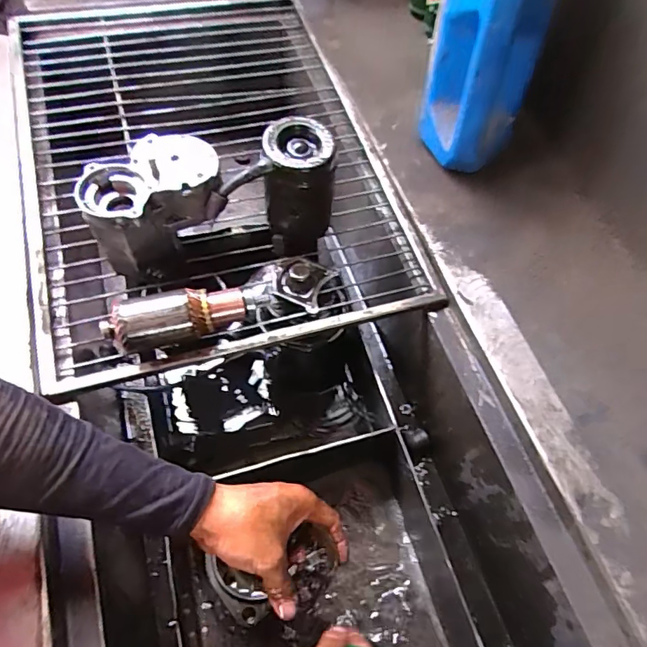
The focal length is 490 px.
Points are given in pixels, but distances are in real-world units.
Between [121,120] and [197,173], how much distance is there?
10.29 inches

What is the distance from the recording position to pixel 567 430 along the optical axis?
46.6 centimetres

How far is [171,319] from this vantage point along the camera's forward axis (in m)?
0.487

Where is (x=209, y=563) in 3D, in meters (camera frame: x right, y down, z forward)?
(-0.121, 0.259, 0.517)

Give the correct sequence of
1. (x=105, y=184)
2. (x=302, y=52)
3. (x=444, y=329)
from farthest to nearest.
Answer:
(x=302, y=52)
(x=444, y=329)
(x=105, y=184)

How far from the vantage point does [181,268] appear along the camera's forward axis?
57.3 centimetres

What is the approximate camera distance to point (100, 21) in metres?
0.819

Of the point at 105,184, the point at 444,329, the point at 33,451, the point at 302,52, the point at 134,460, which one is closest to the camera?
the point at 33,451

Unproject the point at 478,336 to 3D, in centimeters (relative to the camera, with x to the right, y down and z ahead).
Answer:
(16.9, 1.5, 52.4)

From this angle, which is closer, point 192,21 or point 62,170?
point 62,170

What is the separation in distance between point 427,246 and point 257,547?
1.282 feet

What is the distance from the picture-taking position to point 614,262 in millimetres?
568

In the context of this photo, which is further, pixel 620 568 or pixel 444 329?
pixel 444 329

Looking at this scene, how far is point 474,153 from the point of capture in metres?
0.609

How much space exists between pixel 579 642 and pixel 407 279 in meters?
0.403

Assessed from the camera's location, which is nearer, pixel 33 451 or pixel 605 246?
pixel 33 451

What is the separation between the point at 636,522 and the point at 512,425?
0.448 ft

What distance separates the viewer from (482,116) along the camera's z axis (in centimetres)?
57.4

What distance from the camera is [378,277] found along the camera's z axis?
591 millimetres

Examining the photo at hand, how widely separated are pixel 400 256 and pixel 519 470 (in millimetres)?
285

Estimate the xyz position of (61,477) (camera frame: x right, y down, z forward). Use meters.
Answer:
(-0.181, 0.108, 0.344)

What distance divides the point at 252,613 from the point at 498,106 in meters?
0.620

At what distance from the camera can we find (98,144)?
0.671m
